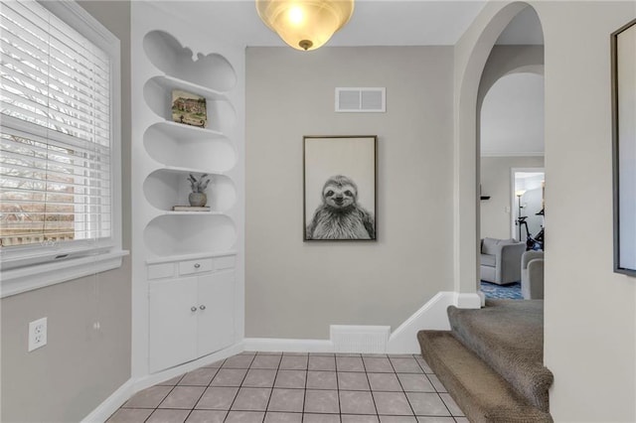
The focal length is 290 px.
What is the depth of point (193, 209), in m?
2.299
